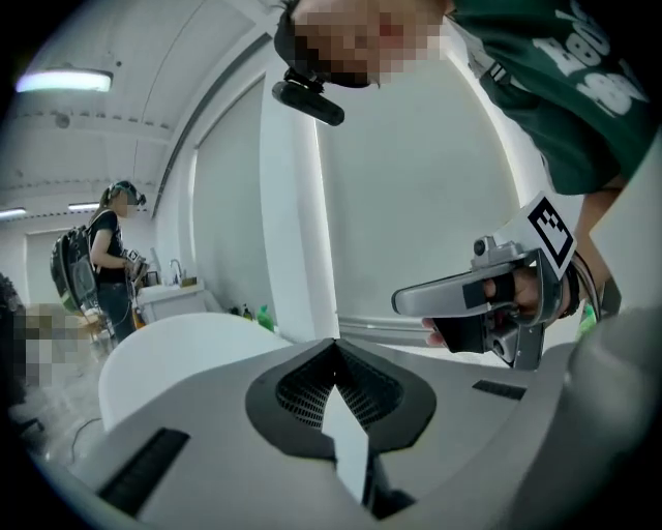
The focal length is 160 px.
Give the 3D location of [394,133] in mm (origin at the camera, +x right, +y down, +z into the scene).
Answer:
(242, -515, 473)

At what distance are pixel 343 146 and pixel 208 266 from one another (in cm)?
142.3

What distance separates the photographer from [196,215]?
126.2cm

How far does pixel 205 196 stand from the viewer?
3.745 feet

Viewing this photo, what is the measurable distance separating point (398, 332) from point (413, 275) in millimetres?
242

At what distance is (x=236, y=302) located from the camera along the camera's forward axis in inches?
41.03

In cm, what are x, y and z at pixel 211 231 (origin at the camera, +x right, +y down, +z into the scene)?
(-101.9, -29.1, 111.2)

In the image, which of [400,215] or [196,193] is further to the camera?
[196,193]

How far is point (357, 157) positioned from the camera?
549 millimetres

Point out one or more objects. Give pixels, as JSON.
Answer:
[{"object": "backpack", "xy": [74, 271]}]

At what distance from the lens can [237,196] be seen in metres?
0.909

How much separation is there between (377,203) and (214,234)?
4.110 ft

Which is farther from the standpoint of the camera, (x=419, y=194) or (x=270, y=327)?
(x=270, y=327)

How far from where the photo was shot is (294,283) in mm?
539

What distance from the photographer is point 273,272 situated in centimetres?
58.1

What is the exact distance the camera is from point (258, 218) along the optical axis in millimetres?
826

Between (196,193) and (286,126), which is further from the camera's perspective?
(196,193)

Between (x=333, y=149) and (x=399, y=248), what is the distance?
50.6 centimetres
